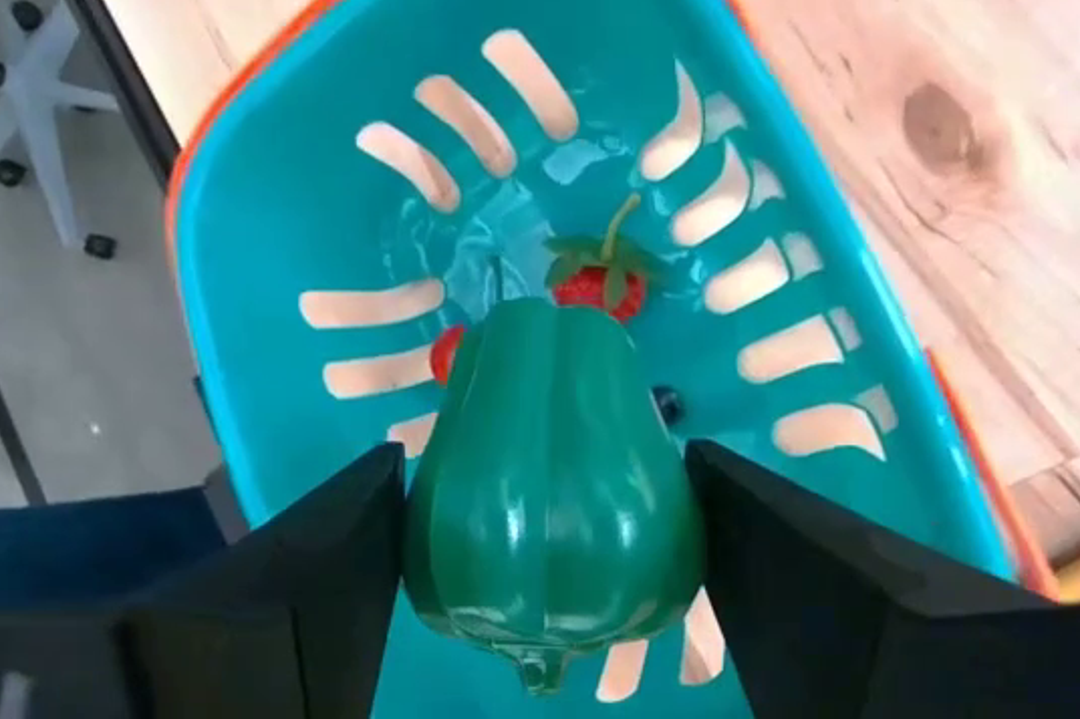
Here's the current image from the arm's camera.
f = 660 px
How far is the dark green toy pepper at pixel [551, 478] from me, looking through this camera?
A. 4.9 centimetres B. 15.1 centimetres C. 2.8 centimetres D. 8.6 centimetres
D
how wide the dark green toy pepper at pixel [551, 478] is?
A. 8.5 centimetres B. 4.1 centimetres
B
